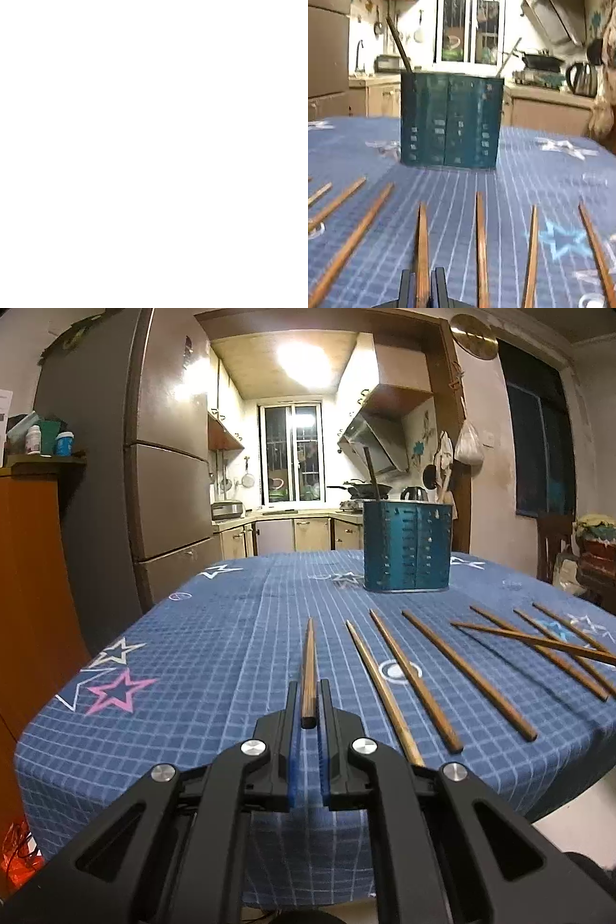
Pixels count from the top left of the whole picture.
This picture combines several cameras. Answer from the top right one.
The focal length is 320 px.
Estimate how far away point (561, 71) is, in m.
2.040
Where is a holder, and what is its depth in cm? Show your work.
Location: (450, 121)
Edge pixels: (401, 118), (501, 122)
Apparent size = √((501 - 401)² + (122 - 118)²) = 100 px
Physical size ≈ 14.5 cm
Distance from the camera = focal length · physical size / apparent size = 320 · 14.5 / 100 = 46.4 cm
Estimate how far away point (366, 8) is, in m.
2.730
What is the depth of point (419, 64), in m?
3.407
